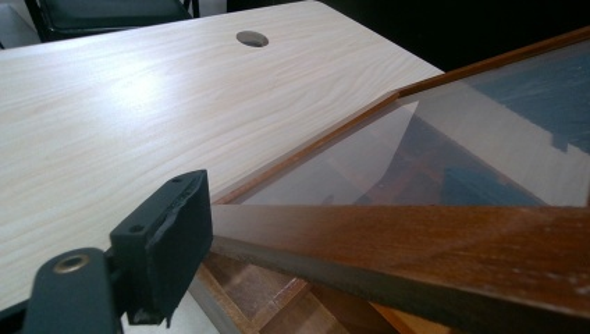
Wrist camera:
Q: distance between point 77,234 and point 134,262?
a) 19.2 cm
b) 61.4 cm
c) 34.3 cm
a)

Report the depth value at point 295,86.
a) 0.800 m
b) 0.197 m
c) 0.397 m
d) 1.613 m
c)

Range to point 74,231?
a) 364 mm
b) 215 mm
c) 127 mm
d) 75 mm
b)

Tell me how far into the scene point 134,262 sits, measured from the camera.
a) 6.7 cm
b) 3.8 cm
a)

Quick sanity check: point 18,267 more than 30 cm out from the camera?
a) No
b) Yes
a)

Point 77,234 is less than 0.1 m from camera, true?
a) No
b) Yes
a)

